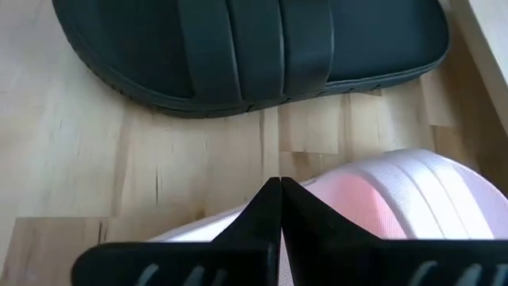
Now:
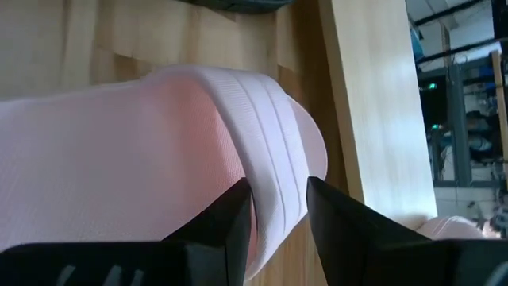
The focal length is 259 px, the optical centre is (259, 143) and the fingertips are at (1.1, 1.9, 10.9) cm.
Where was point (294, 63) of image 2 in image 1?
[448, 118]
